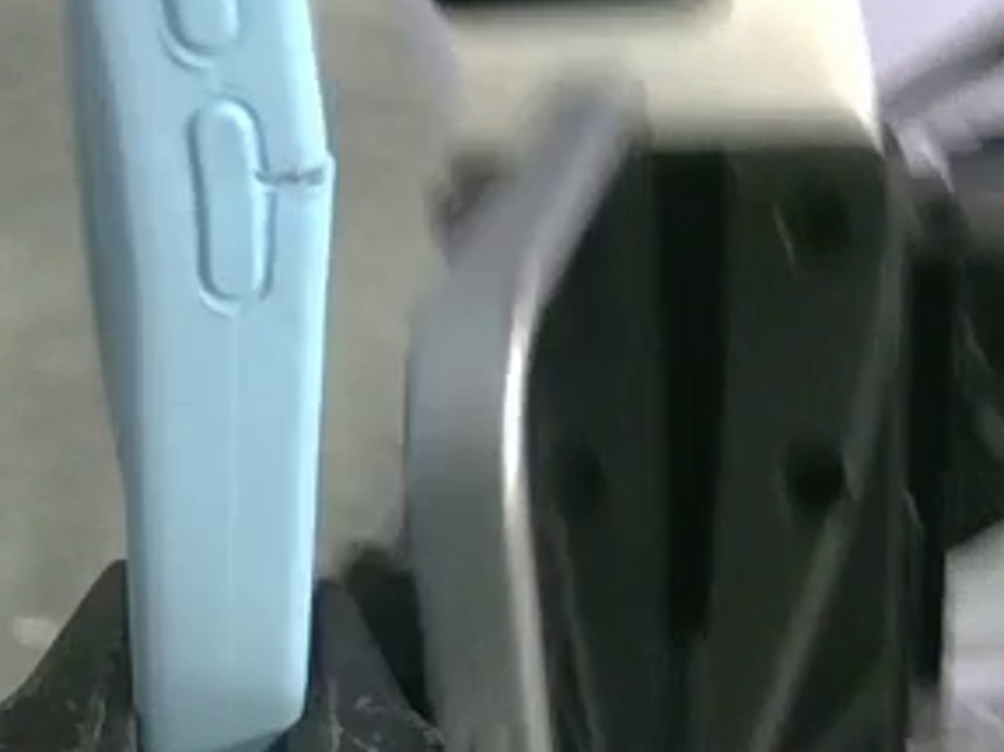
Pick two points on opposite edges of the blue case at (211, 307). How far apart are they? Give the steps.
True size ≈ 1.4 cm
Edges: (100, 320), (326, 294)
Size in the image = √((326 - 100)² + (320 - 294)²) = 227 px
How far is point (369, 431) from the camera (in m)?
0.635
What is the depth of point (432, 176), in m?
0.722
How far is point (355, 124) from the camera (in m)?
0.670
